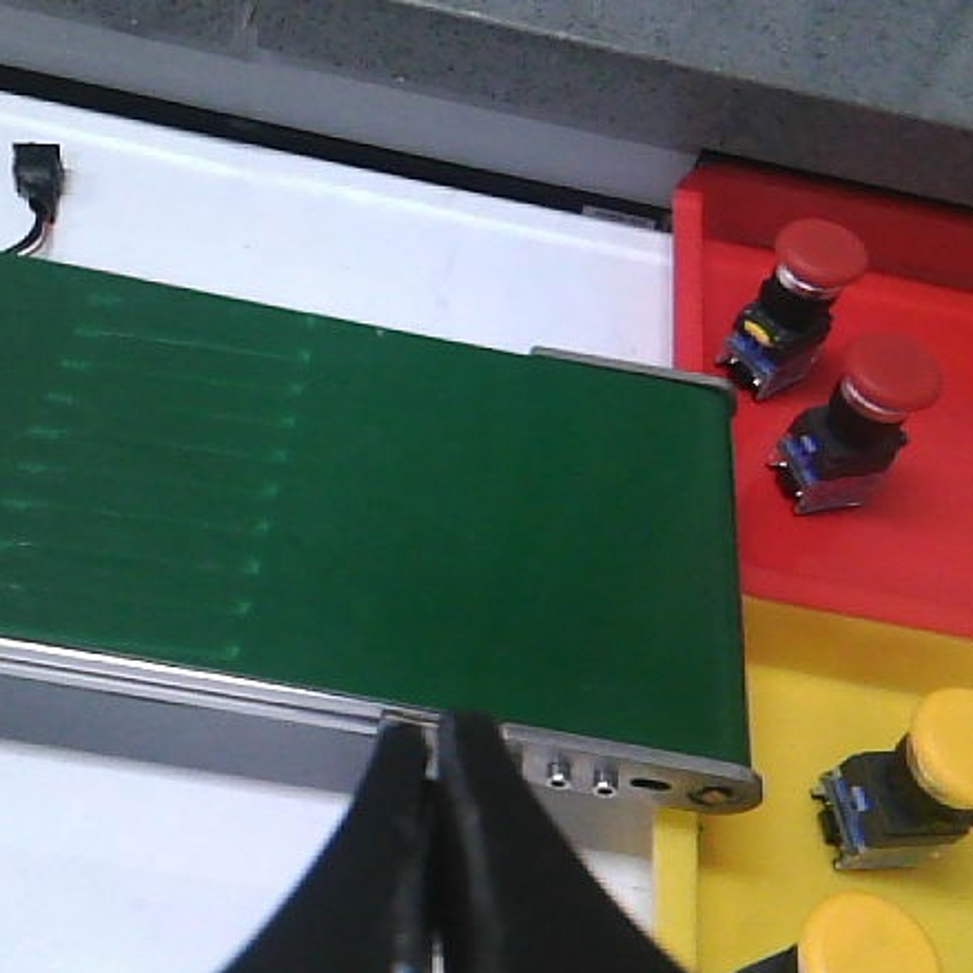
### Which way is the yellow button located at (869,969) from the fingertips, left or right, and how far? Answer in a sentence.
The lateral move that lines the hand up with the yellow button located at (869,969) is 4.3 in right.

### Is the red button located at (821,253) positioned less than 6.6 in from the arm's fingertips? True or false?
false

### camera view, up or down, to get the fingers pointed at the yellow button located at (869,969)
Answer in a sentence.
Judging by the wrist camera, the tool tip reaches alignment with the yellow button located at (869,969) by moving down.

